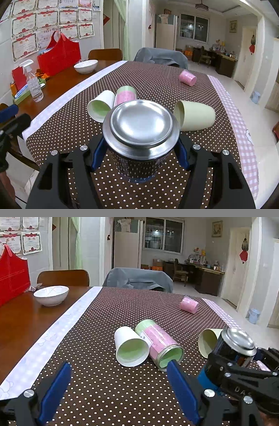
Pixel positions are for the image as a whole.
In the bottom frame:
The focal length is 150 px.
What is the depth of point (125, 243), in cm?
344.6
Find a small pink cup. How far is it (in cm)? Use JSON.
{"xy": [188, 304], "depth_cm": 57.3}
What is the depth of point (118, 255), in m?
3.622
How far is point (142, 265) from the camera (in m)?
4.670
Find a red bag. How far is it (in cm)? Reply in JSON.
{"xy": [3, 280], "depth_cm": 60.0}
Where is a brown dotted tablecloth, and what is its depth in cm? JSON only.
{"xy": [117, 403], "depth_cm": 23.6}
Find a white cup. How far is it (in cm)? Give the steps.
Location: (131, 347)
Edge pixels: (117, 360), (138, 335)
Apparent size = √((138 − 117)² + (360 − 335)²) = 33 px
True size ≈ 7.1 cm
Depth = focal length × true size ÷ apparent size = 150 × 7.1 ÷ 33 = 32.3 cm
